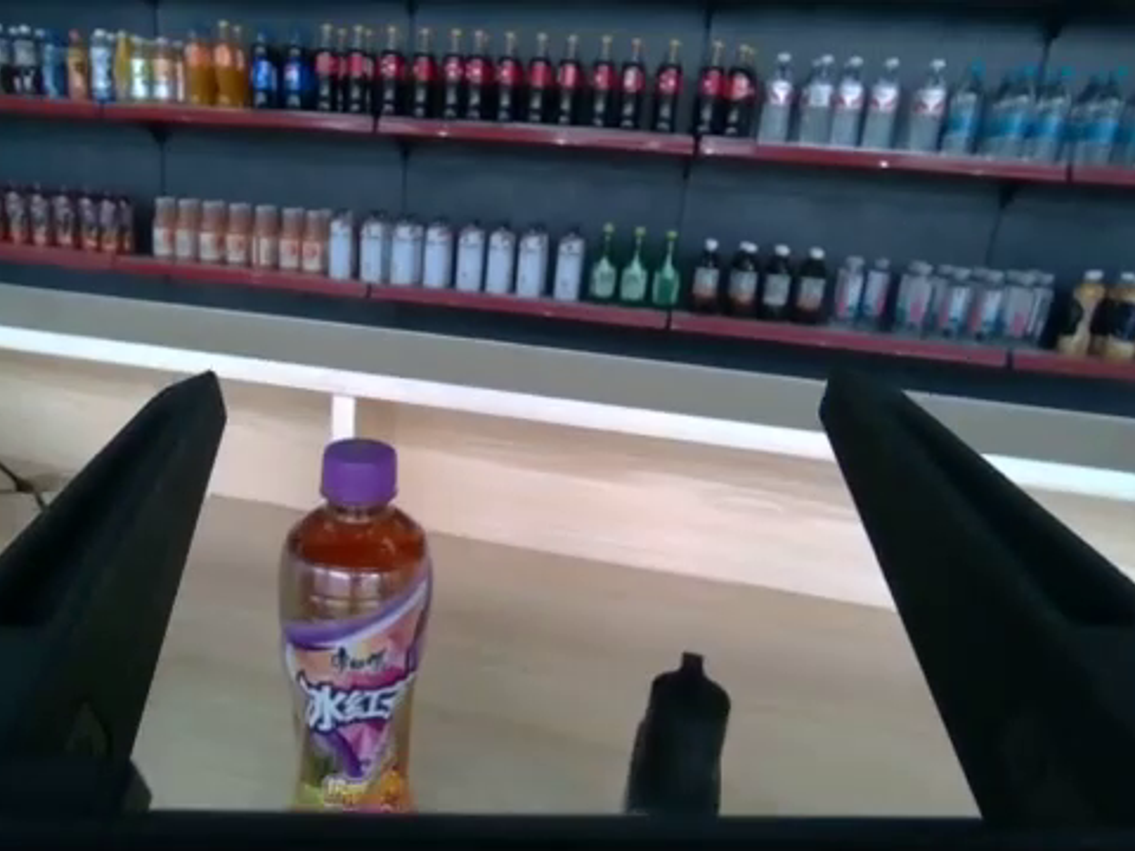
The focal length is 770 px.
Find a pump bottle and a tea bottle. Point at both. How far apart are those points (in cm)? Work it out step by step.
Pump bottle: pixel (679, 733), depth ≈ 28.7 cm
Tea bottle: pixel (358, 627), depth ≈ 29.4 cm
Gap in the image plane ≈ 12.7 cm
Depth gap = 29.4 − 28.7 = 0.7 cm
Straight-line distance = √(gap in the image plane² + depth gap²) = √(12.7² + 0.7²) = 12.7 cm
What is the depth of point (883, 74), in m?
1.583
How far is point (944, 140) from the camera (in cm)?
161.0
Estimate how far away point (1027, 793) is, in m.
0.077
